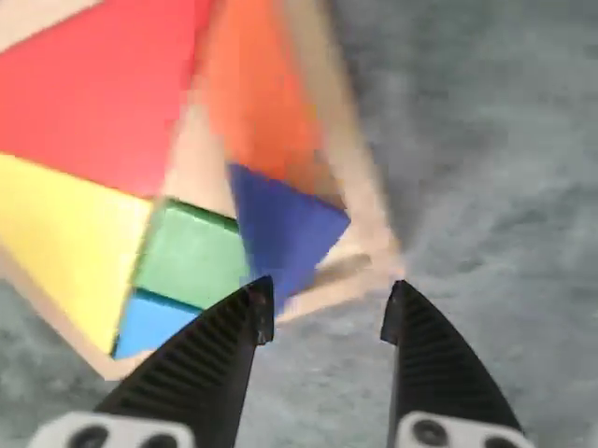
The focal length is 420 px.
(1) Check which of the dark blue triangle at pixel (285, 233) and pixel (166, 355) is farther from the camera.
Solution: It would be the dark blue triangle at pixel (285, 233).
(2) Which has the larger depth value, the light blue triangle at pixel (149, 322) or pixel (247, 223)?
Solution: The light blue triangle at pixel (149, 322) is farther.
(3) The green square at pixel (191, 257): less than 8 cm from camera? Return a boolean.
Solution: False
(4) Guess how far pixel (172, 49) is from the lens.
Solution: It's 10.9 cm away.
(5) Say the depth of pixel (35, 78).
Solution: Looks like 11.4 cm.
